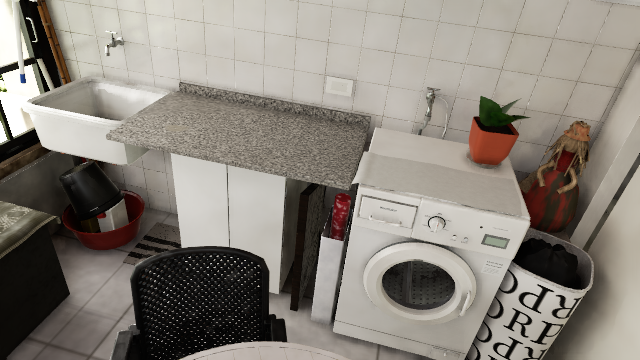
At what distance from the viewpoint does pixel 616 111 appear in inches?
64.29

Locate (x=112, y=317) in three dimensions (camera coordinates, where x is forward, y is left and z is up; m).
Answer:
(1.885, 0.971, -0.644)

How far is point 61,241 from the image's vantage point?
2.266 meters

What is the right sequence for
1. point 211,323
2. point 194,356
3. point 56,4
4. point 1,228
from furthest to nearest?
point 56,4, point 1,228, point 211,323, point 194,356

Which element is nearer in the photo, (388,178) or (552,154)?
(388,178)

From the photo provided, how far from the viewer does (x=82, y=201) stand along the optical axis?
6.938 ft

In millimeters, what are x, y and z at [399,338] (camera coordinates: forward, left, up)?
(1824, -360, -718)

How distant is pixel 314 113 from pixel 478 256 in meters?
0.987

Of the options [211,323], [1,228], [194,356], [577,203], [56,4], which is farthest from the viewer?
[56,4]

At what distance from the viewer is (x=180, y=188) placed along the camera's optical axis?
72.83 inches

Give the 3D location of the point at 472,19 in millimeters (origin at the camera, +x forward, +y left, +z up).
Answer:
(1624, -615, 647)

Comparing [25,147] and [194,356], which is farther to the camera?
[25,147]

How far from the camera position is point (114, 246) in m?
2.240

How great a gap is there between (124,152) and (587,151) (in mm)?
1989

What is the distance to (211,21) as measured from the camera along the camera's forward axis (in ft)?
6.151

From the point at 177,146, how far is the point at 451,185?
1077mm

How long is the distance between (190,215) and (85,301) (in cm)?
66.3

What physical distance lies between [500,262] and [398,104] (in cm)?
81.7

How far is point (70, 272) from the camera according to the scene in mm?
2086

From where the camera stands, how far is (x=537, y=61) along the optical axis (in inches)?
64.84

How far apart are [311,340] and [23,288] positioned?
1.255 meters

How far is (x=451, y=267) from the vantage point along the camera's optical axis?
150.4 cm

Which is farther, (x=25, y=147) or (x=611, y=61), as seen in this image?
(x=25, y=147)
